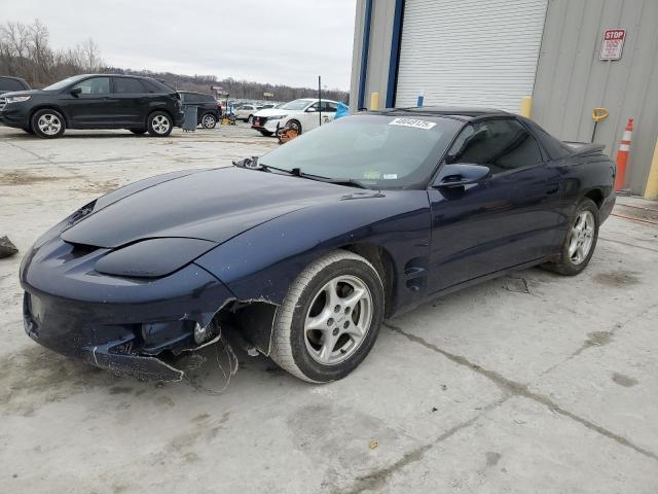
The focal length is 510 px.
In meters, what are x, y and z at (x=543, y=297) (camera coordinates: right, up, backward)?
(1.53, -0.36, -3.62)

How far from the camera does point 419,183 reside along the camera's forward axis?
2.76m

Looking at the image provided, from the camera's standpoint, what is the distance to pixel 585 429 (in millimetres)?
2162

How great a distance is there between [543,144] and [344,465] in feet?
9.22

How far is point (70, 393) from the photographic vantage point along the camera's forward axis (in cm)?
226

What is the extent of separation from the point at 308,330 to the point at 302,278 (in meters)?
0.34

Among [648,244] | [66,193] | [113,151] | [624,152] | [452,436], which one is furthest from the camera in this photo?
[113,151]

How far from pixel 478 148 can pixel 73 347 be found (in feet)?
8.08

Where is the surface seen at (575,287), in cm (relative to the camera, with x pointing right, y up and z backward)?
(187, -31, -386)

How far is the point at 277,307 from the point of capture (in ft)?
7.04

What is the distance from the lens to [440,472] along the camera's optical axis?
1.87m

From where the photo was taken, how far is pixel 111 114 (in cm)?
1243

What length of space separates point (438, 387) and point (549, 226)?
1.76 m

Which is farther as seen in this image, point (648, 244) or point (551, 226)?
point (648, 244)

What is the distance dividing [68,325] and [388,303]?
1.50 meters

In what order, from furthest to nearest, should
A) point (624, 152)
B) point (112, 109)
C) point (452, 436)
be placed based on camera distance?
point (112, 109) → point (624, 152) → point (452, 436)

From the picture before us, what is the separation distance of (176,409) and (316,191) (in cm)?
122

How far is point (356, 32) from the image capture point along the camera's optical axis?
13.0 metres

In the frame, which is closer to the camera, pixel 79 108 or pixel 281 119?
pixel 79 108

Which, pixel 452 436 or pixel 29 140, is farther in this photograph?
pixel 29 140

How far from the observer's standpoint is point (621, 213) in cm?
669

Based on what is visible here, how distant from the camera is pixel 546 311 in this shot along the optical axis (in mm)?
3393

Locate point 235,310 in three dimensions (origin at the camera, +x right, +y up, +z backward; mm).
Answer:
(-412, -280, -2246)
